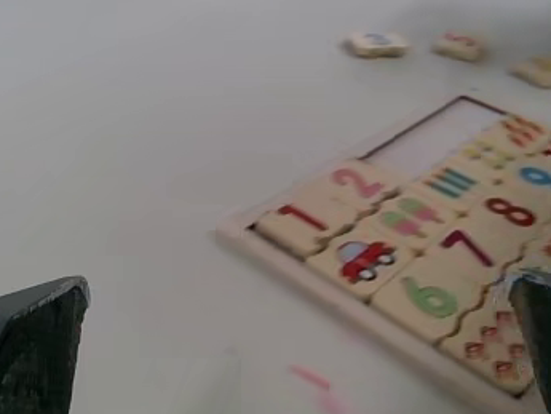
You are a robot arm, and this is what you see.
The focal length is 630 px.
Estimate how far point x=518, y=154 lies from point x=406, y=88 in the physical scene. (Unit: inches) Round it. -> 3 inches
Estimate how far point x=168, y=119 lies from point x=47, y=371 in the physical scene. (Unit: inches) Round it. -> 9 inches
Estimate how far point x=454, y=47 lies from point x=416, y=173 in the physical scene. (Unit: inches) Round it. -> 6 inches
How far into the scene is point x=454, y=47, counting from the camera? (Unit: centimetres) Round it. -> 42 centimetres
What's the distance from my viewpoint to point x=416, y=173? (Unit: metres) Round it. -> 0.29 metres
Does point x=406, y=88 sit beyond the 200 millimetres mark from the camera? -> Yes
